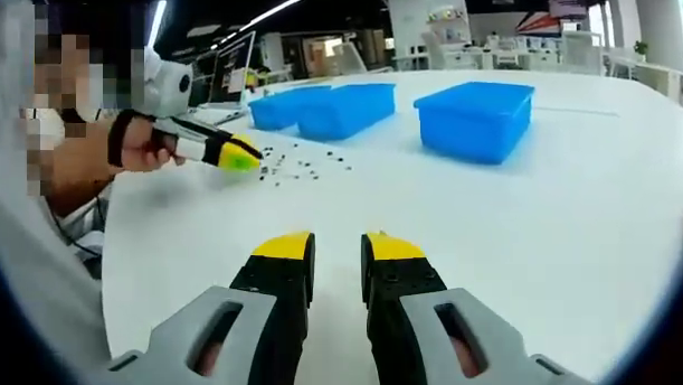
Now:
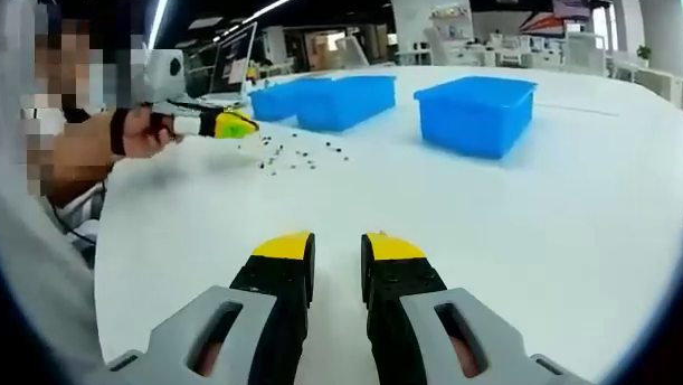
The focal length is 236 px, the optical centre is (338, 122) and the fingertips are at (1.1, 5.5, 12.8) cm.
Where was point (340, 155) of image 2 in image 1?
[342, 164]
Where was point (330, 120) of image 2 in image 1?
[330, 129]
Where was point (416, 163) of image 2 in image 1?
[417, 171]
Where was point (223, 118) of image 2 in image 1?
[228, 146]
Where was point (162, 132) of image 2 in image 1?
[162, 152]
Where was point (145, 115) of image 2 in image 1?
[147, 129]
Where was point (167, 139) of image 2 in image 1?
[166, 158]
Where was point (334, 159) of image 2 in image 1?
[336, 169]
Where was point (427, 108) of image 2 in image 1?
[426, 115]
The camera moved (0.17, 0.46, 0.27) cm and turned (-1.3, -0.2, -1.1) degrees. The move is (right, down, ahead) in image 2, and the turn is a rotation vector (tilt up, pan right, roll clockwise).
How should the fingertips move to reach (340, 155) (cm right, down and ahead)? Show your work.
Match in image 1: (342, 164)
Lens distortion: small
Without the rotation = (342, 164) rotated by (1.3, 0.2, 1.1) degrees = (342, 159)
Shift in y = 159 - 155 = 4 px, too small to triangulate
Estimated depth: about 26.6 cm
Right of the camera = (x - centre x) * depth / focal length = (340 - 338) * 26.6 / 236 = 0.2 cm
Down from the camera = (y - centre y) * depth / focal length = (155 - 122) * 26.6 / 236 = 3.7 cm
Offset = (right, down, depth) - fingertips = (0.2, 3.7, 26.6) - (1.1, 5.5, 12.8) = (-0.9, -1.8, 13.8) cm
If I closed now, would that point be between the fingertips? no
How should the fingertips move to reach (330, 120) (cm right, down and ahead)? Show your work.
Match in image 1: (330, 129)
Lens distortion: small
Without the rotation = (330, 129) rotated by (1.3, 0.2, 1.1) degrees = (331, 123)
Shift in y = 123 - 120 = 3 px, too small to triangulate
Estimated depth: about 34.5 cm
Right of the camera = (x - centre x) * depth / focal length = (330 - 338) * 34.5 / 236 = -1.2 cm
Down from the camera = (y - centre y) * depth / focal length = (120 - 122) * 34.5 / 236 = -0.3 cm
Offset = (right, down, depth) - fingertips = (-1.2, -0.3, 34.5) - (1.1, 5.5, 12.8) = (-2.3, -5.8, 21.7) cm
If I closed now, would that point be between the fingertips? no
